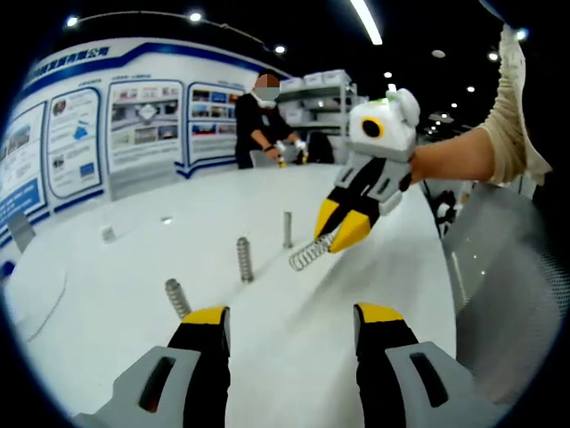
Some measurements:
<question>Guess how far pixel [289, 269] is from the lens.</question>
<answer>0.248 m</answer>
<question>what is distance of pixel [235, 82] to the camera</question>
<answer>2.163 m</answer>
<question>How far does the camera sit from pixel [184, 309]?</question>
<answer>0.139 m</answer>
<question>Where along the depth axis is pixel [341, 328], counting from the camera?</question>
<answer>0.155 m</answer>
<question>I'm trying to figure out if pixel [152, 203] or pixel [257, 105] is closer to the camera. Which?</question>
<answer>pixel [152, 203]</answer>
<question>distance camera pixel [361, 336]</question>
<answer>0.073 m</answer>
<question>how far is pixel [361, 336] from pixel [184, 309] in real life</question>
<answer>0.148 m</answer>
